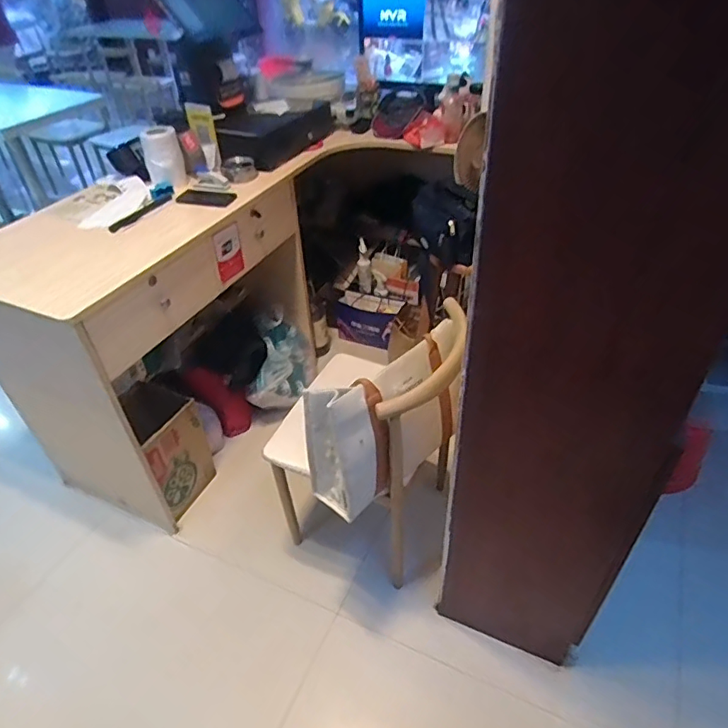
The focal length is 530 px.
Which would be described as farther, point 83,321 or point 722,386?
point 722,386

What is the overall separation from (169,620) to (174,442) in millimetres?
422

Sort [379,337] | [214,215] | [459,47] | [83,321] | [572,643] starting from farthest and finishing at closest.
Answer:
[379,337] > [459,47] > [214,215] > [572,643] > [83,321]

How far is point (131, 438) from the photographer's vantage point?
1.202 m

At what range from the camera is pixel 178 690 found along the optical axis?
1.125 metres

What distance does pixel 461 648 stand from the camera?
1196 millimetres

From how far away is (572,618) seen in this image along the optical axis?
44.24 inches

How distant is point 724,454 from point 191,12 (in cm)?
188.4

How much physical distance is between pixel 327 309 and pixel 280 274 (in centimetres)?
38.5

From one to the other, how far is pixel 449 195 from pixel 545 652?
108.6cm

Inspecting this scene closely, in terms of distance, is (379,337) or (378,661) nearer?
(378,661)

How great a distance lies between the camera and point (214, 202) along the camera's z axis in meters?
1.362

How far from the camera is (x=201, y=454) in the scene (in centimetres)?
148.9

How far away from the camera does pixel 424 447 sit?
4.476 feet

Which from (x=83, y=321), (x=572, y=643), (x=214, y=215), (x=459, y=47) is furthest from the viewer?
(x=459, y=47)

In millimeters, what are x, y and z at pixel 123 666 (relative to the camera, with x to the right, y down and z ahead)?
(-519, 653, 1138)

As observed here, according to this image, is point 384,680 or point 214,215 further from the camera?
point 214,215

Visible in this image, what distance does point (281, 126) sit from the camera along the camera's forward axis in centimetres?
154.4

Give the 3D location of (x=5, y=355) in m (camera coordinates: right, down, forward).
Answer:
(-0.790, -0.018, 1.162)

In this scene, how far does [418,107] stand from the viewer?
5.375ft

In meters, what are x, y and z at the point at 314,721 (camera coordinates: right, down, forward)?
(-0.107, 0.764, 1.128)

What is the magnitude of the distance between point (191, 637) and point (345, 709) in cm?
37.5

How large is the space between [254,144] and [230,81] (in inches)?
7.74
